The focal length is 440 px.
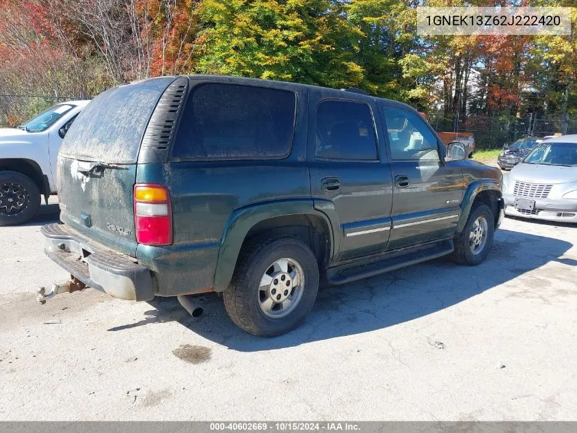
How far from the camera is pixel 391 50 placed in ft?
80.9

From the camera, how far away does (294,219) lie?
12.0 feet

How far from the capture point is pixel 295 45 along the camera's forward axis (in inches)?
751

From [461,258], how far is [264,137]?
133 inches

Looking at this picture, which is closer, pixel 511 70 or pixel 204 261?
pixel 204 261

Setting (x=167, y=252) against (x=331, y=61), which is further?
(x=331, y=61)

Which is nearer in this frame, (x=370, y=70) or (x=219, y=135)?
(x=219, y=135)

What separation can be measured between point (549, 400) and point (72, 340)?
3429mm

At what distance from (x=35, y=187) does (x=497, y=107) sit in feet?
88.2

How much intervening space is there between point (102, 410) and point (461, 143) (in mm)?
4437

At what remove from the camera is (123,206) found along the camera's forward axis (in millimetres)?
3028

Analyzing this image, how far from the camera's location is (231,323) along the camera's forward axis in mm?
3839

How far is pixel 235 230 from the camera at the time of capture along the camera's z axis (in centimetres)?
315

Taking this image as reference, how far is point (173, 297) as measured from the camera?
4276 mm

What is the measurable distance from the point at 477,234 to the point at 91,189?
458cm

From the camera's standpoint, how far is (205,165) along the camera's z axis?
9.92 feet

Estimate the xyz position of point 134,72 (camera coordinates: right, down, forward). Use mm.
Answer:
(-5612, -5249, 16152)

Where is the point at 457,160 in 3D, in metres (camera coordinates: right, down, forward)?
(1.94, -0.64, 5.09)

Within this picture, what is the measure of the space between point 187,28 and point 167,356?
17.6m

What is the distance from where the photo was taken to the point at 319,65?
2056 centimetres

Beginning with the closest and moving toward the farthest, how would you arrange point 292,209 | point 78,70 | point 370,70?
point 292,209
point 78,70
point 370,70

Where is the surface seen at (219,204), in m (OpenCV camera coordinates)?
(-0.48, -0.08, 3.07)

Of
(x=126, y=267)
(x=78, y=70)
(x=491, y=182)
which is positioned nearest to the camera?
(x=126, y=267)
